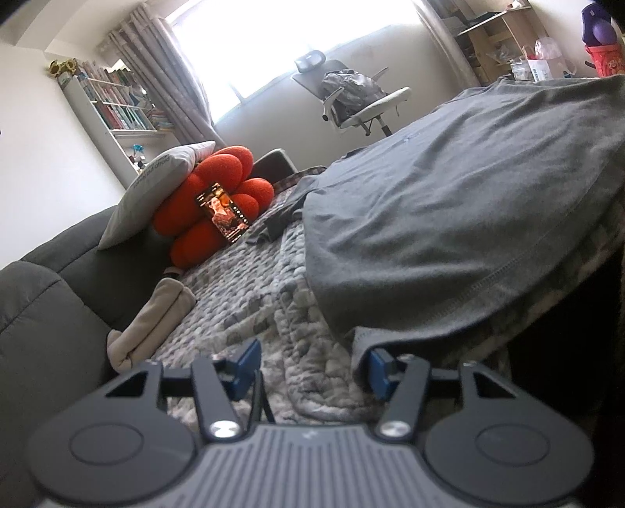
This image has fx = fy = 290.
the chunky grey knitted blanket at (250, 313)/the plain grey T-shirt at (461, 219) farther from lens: The chunky grey knitted blanket
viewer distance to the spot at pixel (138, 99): 1.77 meters
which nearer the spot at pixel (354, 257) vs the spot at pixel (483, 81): The spot at pixel (354, 257)
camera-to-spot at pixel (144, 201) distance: 0.72 meters
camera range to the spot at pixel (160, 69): 1.80 meters
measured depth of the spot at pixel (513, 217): 0.16 meters
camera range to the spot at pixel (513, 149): 0.20 meters
